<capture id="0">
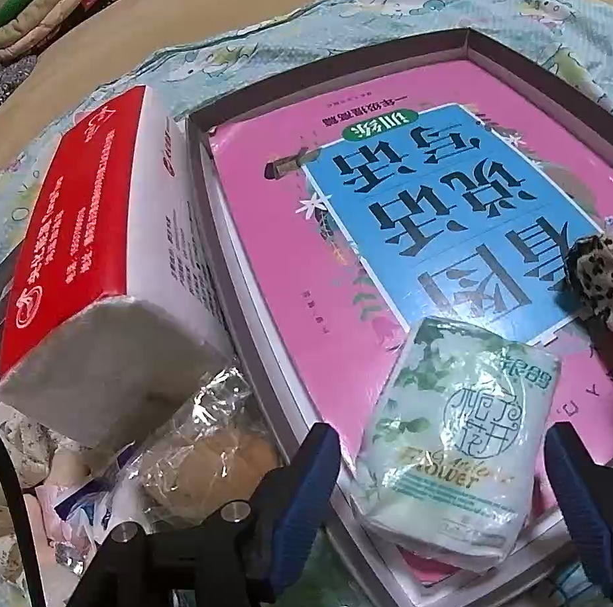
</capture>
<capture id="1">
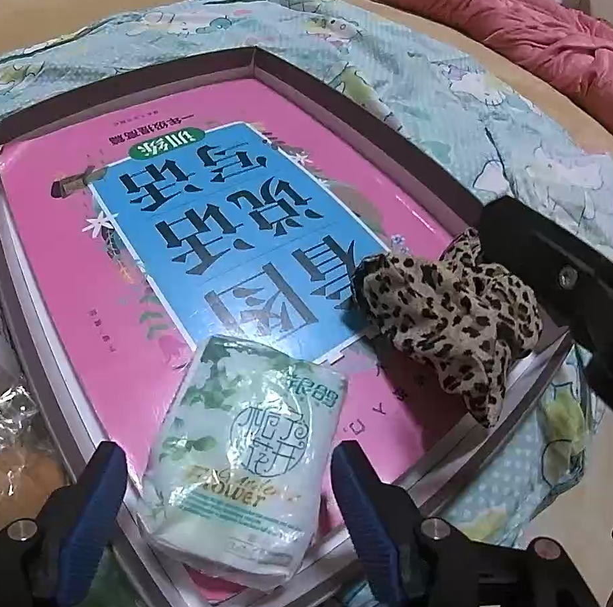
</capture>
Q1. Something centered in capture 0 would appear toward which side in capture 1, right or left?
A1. left

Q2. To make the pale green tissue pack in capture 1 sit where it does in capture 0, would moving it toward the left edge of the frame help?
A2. no

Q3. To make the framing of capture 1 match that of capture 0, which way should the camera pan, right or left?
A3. left

